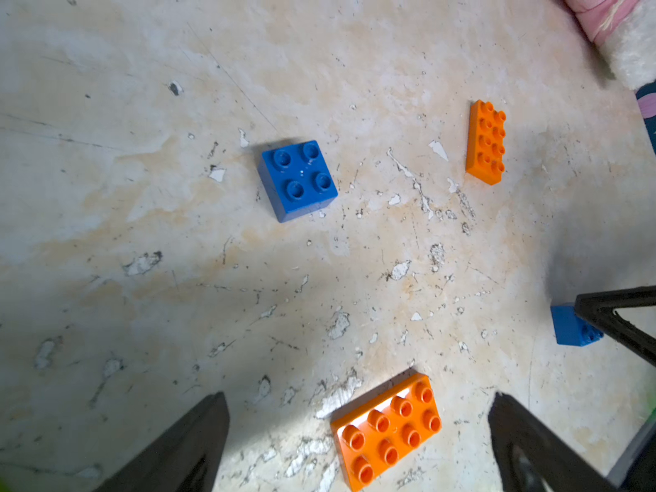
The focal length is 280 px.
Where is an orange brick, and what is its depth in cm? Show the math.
Location: (381, 431)
Edges: (340, 459), (435, 404)
Span in pixels = √((435 - 340)² + (459 - 404)²) = 110 px
Physical span ≈ 6.3 cm
Depth = focal length × physical span / span in pixels = 280 × 6.3 / 110 = 16.0 cm
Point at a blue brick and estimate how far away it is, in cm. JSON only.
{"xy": [292, 168], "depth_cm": 14.5}
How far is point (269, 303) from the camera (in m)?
0.148
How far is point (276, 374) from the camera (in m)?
0.144
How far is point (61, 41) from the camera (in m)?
0.127
